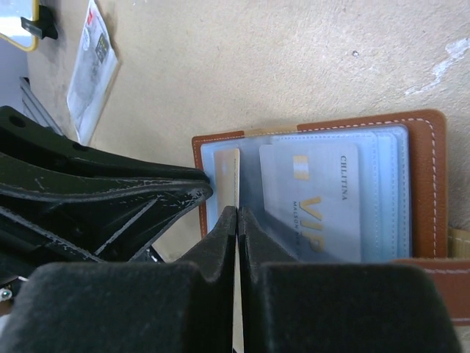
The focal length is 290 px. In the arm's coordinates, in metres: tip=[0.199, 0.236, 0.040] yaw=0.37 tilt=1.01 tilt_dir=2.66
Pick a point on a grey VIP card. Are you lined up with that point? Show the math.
Grey VIP card: pixel (316, 198)
Spot straight below the gripper: (274, 200)
Error right in the image ≈ 0.039 m
Error up in the image ≈ 0.013 m
Image right, in the arm's axes = (cos(yaw), sin(yaw)) = (cos(0.37), sin(0.37)) = (0.932, 0.362)
Image up, in the arm's axes = (-sin(yaw), cos(yaw)) = (-0.362, 0.932)
Move = error right × image right + error up × image up = 0.039 × (0.932, 0.362) + 0.013 × (-0.362, 0.932) = (0.032, 0.026) m
New position = tip + move = (0.199, 0.236) + (0.032, 0.026) = (0.231, 0.262) m
Distance to move = √(0.032² + 0.026²) = 0.041 m
Lined up (within 0.02 m)? 0.041 ≥ 0.02, so no
